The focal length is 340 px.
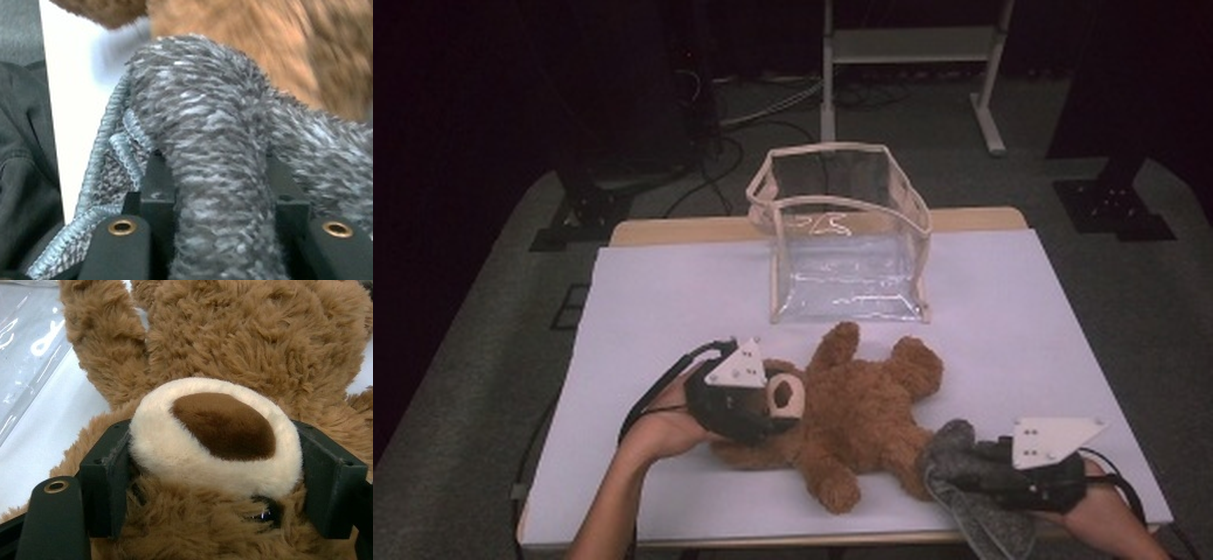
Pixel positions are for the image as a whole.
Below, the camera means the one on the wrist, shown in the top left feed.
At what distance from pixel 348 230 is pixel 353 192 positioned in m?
0.031

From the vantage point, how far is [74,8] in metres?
0.182

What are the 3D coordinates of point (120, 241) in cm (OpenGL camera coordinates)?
(-1.3, -2.0, -6.5)

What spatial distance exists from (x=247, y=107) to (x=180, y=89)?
0.062 feet

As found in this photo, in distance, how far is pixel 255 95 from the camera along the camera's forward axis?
0.331ft

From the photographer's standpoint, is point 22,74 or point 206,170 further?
point 22,74

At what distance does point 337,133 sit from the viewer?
0.107m

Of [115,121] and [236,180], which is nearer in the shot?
[236,180]

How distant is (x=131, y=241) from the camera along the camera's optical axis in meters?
0.065

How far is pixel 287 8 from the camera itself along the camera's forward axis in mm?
157

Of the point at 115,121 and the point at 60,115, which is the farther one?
the point at 60,115

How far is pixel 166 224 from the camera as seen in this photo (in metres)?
0.074

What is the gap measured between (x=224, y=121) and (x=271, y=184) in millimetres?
19

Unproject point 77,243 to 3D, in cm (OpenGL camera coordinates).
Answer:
(-2.9, -2.8, -9.0)

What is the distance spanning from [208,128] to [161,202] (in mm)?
23

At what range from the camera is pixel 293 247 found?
0.075 m

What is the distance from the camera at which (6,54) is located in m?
1.263

